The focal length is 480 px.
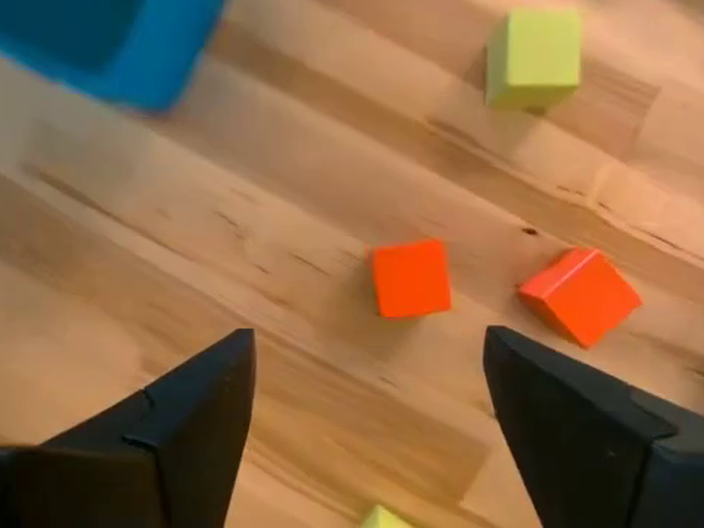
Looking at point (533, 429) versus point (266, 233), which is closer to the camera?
point (533, 429)

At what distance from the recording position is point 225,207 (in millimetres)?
227

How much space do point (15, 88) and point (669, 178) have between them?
0.318 m

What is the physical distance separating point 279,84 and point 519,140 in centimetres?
11.8

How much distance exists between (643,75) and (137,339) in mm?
274

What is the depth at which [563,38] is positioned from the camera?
7.63 inches

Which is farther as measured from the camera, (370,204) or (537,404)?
(370,204)

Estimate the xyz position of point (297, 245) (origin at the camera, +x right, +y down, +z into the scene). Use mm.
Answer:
(-27, -9, 229)

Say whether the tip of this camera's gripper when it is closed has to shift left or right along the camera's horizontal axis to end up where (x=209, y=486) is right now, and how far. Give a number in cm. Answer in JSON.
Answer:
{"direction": "left", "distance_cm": 2.8}

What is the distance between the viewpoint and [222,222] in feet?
0.746

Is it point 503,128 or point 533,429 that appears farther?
point 503,128

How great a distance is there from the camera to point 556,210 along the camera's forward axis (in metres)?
0.232

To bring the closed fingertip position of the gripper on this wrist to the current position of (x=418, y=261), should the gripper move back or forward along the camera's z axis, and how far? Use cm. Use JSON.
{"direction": "forward", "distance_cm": 8.9}

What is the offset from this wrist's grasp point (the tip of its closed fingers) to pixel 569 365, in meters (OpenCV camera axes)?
(0.033, -0.001, -0.025)

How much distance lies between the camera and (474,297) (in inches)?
9.16

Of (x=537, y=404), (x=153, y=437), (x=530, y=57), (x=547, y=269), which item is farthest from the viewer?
(x=547, y=269)

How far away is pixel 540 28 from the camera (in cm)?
19.3

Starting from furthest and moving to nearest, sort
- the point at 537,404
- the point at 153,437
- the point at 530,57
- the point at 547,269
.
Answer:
the point at 547,269
the point at 530,57
the point at 537,404
the point at 153,437

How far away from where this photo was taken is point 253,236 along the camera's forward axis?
0.749ft

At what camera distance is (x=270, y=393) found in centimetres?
23.1

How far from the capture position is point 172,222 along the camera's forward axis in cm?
22.7

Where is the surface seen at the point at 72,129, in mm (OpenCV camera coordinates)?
(-136, -65, 223)

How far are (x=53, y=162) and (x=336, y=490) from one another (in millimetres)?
213

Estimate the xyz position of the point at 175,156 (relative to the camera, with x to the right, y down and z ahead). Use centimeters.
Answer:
(-8.6, -5.2, 22.6)

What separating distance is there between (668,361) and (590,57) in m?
0.150

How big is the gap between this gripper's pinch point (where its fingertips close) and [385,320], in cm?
12.3

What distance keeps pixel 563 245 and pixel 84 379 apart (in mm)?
243
